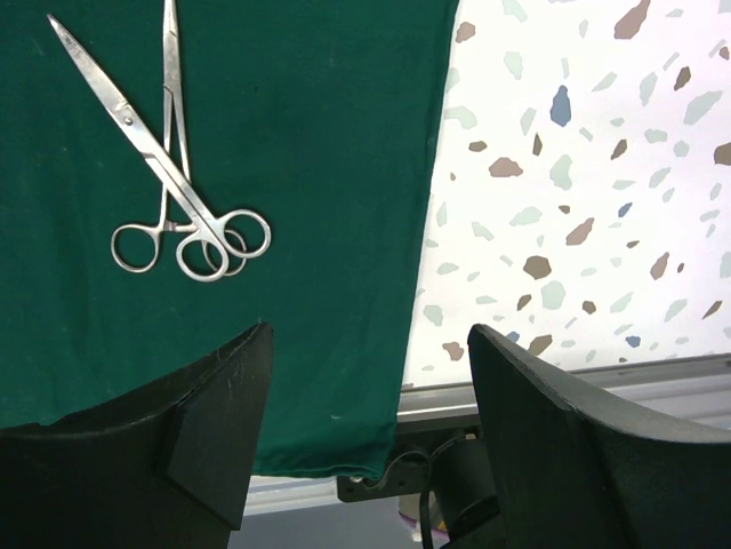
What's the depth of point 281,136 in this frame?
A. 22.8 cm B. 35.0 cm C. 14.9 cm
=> A
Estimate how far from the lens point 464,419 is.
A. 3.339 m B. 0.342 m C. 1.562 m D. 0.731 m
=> B
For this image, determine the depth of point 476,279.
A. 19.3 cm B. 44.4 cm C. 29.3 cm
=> C
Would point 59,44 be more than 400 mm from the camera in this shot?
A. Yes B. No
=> B
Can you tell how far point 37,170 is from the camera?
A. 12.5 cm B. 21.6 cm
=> B
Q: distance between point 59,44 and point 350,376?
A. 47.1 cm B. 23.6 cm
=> B
